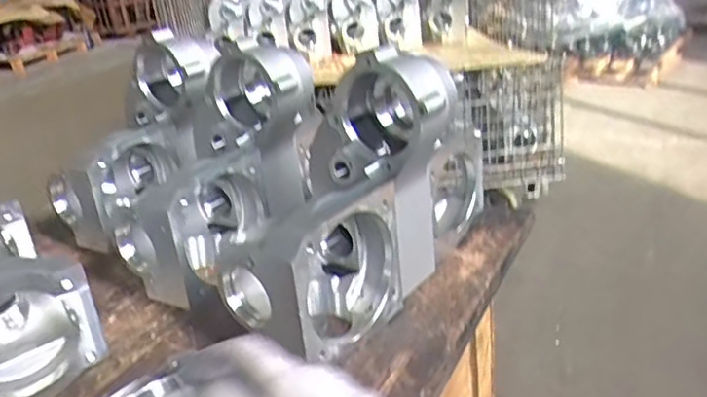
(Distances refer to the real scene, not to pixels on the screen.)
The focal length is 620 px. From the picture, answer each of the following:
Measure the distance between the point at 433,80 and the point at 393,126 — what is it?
103 millimetres

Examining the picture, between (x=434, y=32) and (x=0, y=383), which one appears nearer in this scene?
(x=0, y=383)

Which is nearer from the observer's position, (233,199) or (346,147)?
(346,147)

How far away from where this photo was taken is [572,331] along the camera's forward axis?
4.920 ft

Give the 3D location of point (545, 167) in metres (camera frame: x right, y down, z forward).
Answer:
(0.655, -0.104, 2.121)

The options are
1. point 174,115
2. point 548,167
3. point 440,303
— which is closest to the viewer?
point 440,303

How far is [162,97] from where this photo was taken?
120.2 centimetres

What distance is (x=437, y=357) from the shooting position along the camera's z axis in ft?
2.429

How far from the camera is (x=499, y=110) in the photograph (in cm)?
215.5

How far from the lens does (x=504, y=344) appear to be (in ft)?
4.809

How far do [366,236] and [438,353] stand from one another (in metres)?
0.175

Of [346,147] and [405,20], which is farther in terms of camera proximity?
[405,20]

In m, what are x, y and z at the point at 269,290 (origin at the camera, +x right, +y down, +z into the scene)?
(-0.094, 0.103, 0.695)

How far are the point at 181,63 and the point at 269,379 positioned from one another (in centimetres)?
89.1

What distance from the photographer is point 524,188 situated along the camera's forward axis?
209.8 cm

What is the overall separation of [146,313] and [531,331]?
3.107 ft

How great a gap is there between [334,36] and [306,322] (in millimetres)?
2129

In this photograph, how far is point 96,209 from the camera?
3.421 ft

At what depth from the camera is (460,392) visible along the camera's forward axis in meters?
1.144

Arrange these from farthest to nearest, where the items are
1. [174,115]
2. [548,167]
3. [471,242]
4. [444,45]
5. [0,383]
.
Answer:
[444,45]
[548,167]
[174,115]
[471,242]
[0,383]

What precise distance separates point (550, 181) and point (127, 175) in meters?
1.427

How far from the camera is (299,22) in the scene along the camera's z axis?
268.1 centimetres

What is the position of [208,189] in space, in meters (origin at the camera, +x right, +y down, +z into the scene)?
(-0.237, -0.015, 1.023)
